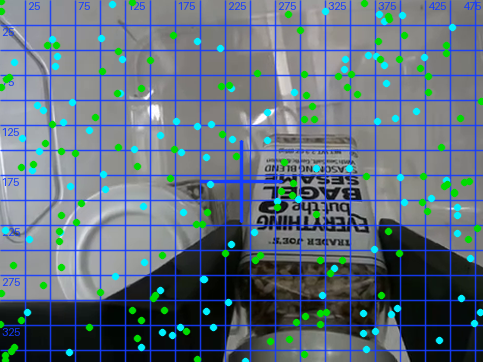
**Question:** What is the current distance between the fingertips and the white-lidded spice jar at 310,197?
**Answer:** 1.5 cm

